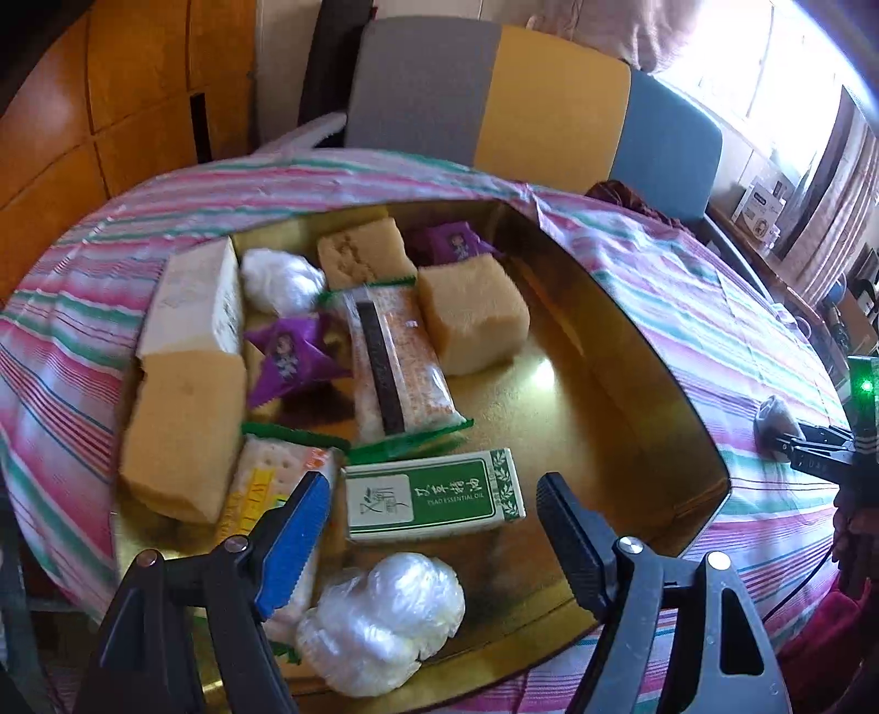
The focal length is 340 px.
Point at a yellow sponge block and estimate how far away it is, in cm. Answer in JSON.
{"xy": [477, 318], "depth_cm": 17.3}
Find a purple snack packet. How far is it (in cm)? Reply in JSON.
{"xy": [297, 363], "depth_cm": 16.4}
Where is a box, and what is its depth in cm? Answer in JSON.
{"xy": [196, 311], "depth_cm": 14.7}
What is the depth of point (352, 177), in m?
0.37
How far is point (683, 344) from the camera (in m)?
0.27
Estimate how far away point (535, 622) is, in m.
0.12
